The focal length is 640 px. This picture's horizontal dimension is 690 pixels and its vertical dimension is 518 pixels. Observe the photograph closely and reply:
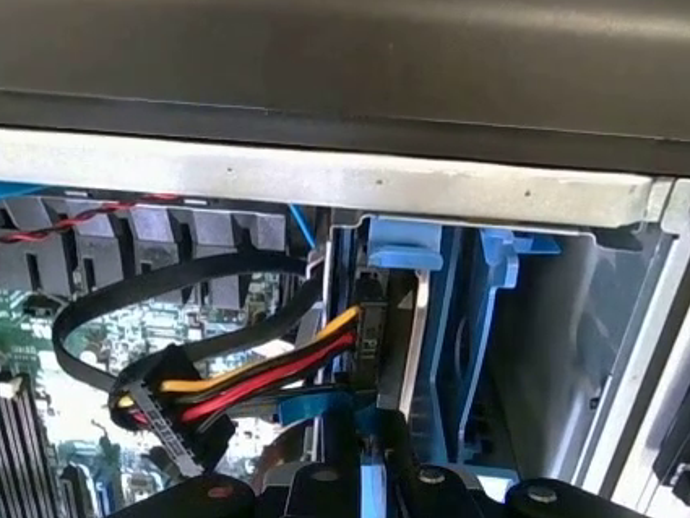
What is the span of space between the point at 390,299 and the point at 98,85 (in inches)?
3.27

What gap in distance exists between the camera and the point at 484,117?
0.115 m

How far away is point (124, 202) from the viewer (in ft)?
0.653

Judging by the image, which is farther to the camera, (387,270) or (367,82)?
(387,270)

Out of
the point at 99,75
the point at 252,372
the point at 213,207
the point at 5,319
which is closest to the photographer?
the point at 99,75

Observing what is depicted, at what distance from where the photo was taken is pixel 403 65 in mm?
111

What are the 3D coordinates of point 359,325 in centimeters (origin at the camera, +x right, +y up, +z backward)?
(0.3, -1.6, -15.7)

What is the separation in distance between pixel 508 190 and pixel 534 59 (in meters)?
0.025

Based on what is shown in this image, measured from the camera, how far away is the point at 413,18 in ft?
0.354

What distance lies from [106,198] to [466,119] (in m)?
0.129

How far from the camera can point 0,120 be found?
0.118 meters

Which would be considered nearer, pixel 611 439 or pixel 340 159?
pixel 340 159

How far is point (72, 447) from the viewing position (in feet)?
1.212

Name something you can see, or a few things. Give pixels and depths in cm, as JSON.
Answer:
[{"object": "disk", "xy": [395, 392], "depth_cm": 17.2}]

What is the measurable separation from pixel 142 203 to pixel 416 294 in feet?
0.311

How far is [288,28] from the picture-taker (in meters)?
0.108

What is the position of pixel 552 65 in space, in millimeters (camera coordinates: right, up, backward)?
(36, 33, -111)

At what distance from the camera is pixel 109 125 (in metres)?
0.118
